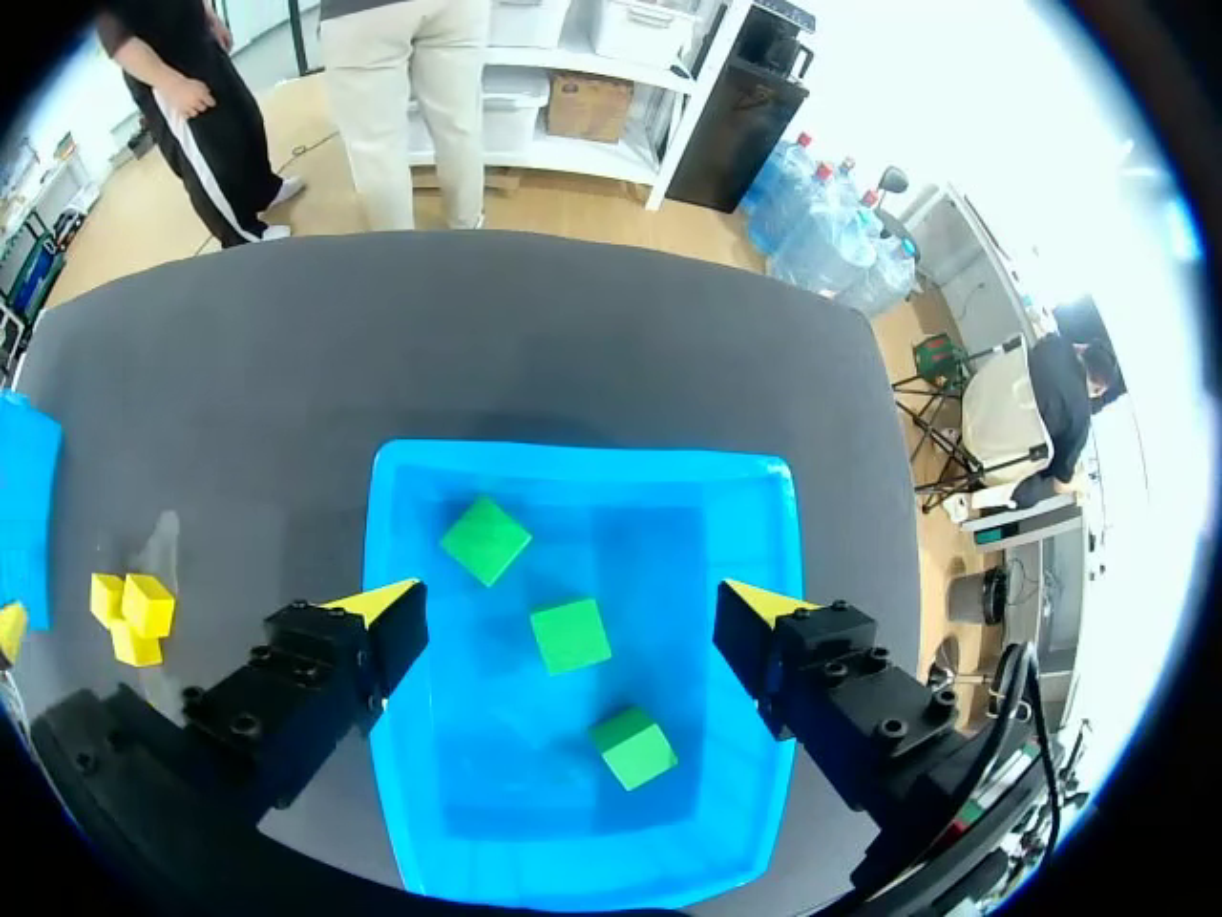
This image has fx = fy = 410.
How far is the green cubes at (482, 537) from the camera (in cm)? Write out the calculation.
Real span ≈ 3.0 cm
Edges: (461, 516), (510, 565)
Span in the image = √((510 − 461)² + (565 − 516)²) = 69 px
Depth = focal length × real span ÷ span in the image = 410 × 3.0 ÷ 69 = 17.8 cm
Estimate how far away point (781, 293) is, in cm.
29.0
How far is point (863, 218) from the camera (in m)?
0.946
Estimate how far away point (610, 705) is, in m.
0.179
